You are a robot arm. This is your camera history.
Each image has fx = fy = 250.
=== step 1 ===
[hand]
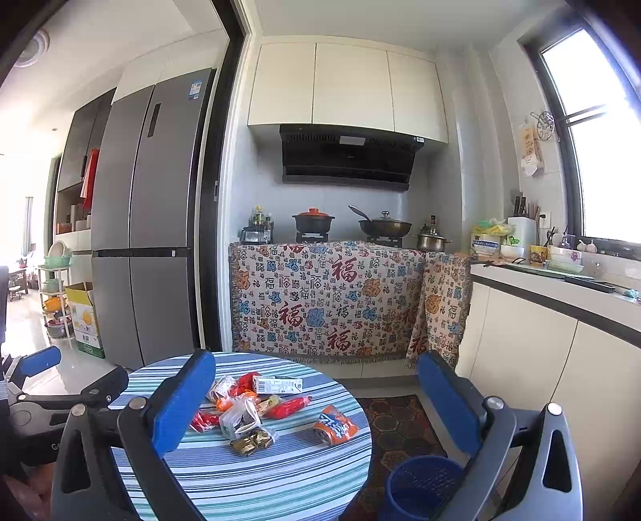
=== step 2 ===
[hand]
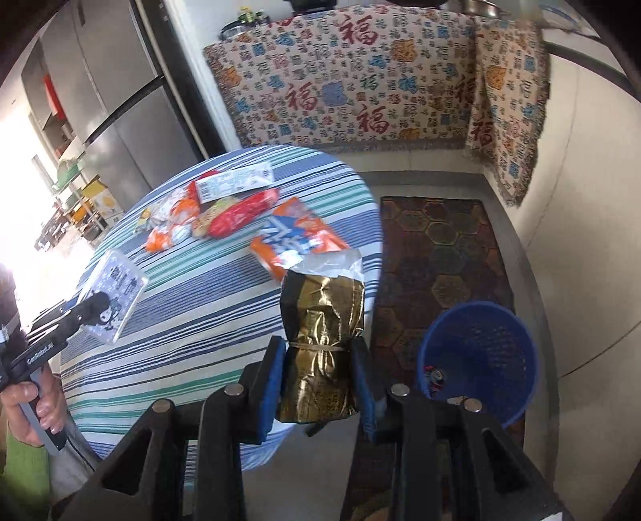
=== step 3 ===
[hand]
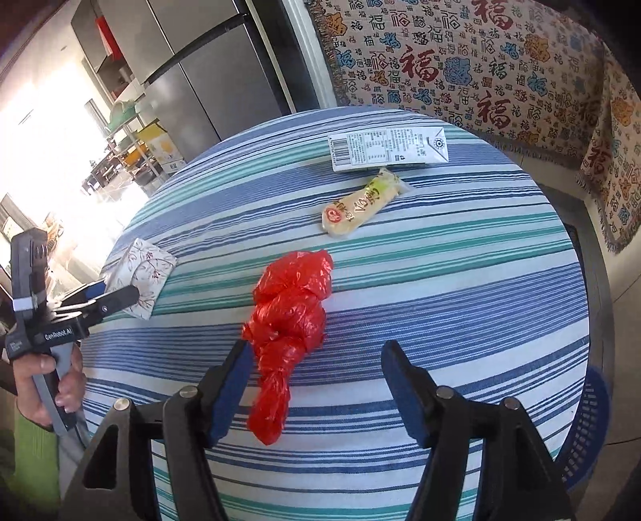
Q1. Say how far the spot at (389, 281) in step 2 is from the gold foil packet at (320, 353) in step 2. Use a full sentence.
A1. The spot at (389, 281) in step 2 and the gold foil packet at (320, 353) in step 2 sit about 25.8 inches from each other.

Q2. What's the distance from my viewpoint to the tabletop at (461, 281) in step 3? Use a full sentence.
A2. The tabletop at (461, 281) in step 3 sits 6.5 inches from the camera.

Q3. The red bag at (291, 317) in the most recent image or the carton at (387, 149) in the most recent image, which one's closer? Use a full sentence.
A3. Of the two, the carton at (387, 149) in the most recent image and the red bag at (291, 317) in the most recent image, the one nearest the camera is the red bag.

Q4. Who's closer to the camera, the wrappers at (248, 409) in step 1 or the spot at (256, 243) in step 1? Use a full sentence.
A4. Comparing the wrappers at (248, 409) in step 1 with the spot at (256, 243) in step 1, the nearer to the camera is the wrappers at (248, 409) in step 1.

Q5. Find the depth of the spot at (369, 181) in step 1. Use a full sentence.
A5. Looking through the camera, the spot at (369, 181) in step 1 is about 63.2 inches away.

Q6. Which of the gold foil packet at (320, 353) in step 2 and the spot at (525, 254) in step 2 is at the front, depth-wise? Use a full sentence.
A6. From the camera's viewpoint, the closer of the gold foil packet at (320, 353) in step 2 and the spot at (525, 254) in step 2 is the gold foil packet at (320, 353) in step 2.

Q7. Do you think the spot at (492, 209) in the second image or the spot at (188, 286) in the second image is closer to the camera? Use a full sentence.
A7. Checking the spot at (492, 209) in the second image against the spot at (188, 286) in the second image, the one with less depth is the spot at (188, 286) in the second image.

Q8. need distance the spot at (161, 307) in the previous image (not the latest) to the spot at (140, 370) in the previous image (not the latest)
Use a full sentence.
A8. As the crow flies, the spot at (161, 307) in the previous image (not the latest) to the spot at (140, 370) in the previous image (not the latest) is 3.5 inches.

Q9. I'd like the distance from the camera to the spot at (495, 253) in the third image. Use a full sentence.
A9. The camera sees the spot at (495, 253) in the third image at a depth of 6.5 inches.

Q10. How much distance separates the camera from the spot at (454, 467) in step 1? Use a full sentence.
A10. The spot at (454, 467) in step 1 is at a depth of 18.2 inches.

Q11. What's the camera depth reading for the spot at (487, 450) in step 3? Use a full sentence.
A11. Relative to the camera, the spot at (487, 450) in step 3 sits at a depth of 2.0 inches.

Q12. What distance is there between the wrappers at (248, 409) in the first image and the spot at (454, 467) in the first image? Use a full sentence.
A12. Measured in 3D, the distance from the wrappers at (248, 409) in the first image to the spot at (454, 467) in the first image is 23.5 inches.

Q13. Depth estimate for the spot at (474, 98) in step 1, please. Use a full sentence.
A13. Looking through the camera, the spot at (474, 98) in step 1 is about 39.9 inches away.

